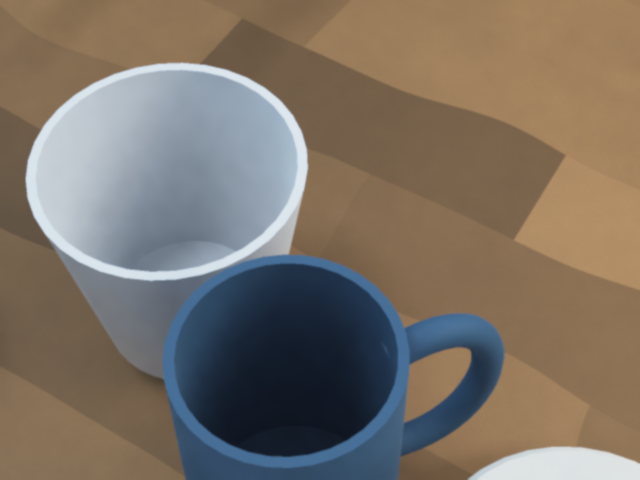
Q1. Please give distance of the cup at 164,191 from the mug at 309,374.
A1. ~98 millimetres

Q2. The mug at 309,374 and the surface at 556,146: which is further from the camera?
A2. The surface at 556,146

Q3. So how far away from us is the cup at 164,191 in this picture?
A3. ~451 millimetres

Q4. Which is nearer in depth, the surface at 280,445 or the surface at 354,284?
A4. The surface at 354,284

Q5. How far from the surface at 354,284 is the surface at 167,423?
A5. ~118 millimetres

Q6. Which object has the greater depth, the surface at 267,376 or the surface at 369,430?
A6. The surface at 267,376

